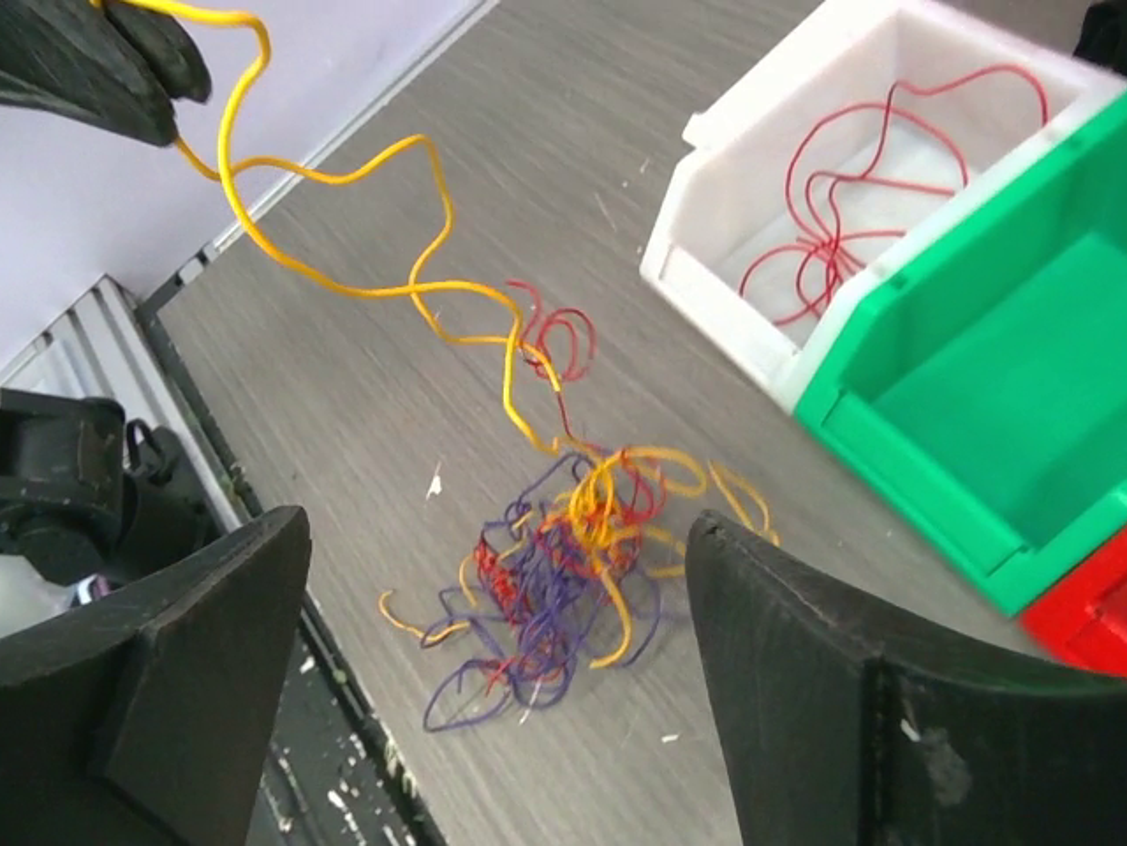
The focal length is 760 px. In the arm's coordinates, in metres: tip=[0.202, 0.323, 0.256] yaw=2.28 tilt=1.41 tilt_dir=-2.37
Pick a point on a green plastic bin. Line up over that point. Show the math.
Green plastic bin: at (1036, 383)
Where the gripper would land: (695, 721)
Error right in the picture ≈ 0.174 m
Error up in the picture ≈ 0.132 m
Picture right, in the arm's axes = (cos(yaw), sin(yaw)) = (cos(2.28), sin(2.28)) = (-0.651, 0.759)
Picture up, in the arm's axes = (-sin(yaw), cos(yaw)) = (-0.759, -0.651)
Move = error right · picture right + error up · picture up = 0.174 · (-0.651, 0.759) + 0.132 · (-0.759, -0.651) = (-0.213, 0.046) m
Goal = tip + move = (0.202, 0.323) + (-0.213, 0.046) = (-0.011, 0.369) m
Distance to move = √((-0.213)² + 0.046²) = 0.218 m
Lined up before moving (within 0.02 m)? 0.218 ≥ 0.02, so no
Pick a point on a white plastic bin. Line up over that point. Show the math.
White plastic bin: at (865, 44)
Where the gripper would land: (695, 721)
Error right in the picture ≈ 0.138 m
Error up in the picture ≈ 0.294 m
Picture right, in the arm's axes = (cos(yaw), sin(yaw)) = (cos(2.28), sin(2.28)) = (-0.651, 0.759)
Picture up, in the arm's axes = (-sin(yaw), cos(yaw)) = (-0.759, -0.651)
Move = error right · picture right + error up · picture up = 0.138 · (-0.651, 0.759) + 0.294 · (-0.759, -0.651) = (-0.313, -0.087) m
Goal = tip + move = (0.202, 0.323) + (-0.313, -0.087) = (-0.111, 0.236) m
Distance to move = √((-0.313)² + (-0.087)²) = 0.325 m
Lined up before moving (within 0.02 m)? 0.325 ≥ 0.02, so no
